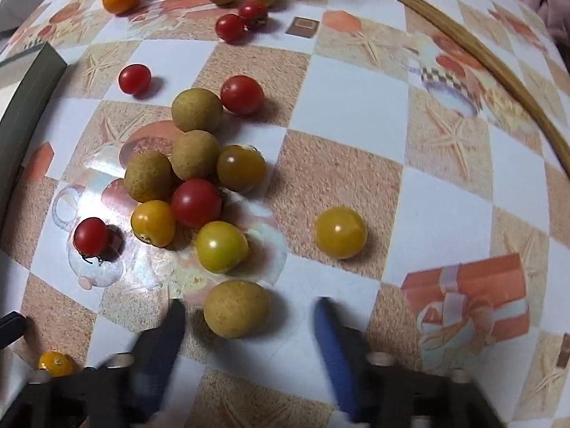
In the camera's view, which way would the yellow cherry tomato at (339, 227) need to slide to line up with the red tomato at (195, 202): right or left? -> left
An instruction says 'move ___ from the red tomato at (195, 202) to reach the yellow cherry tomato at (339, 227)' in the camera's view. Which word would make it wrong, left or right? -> left
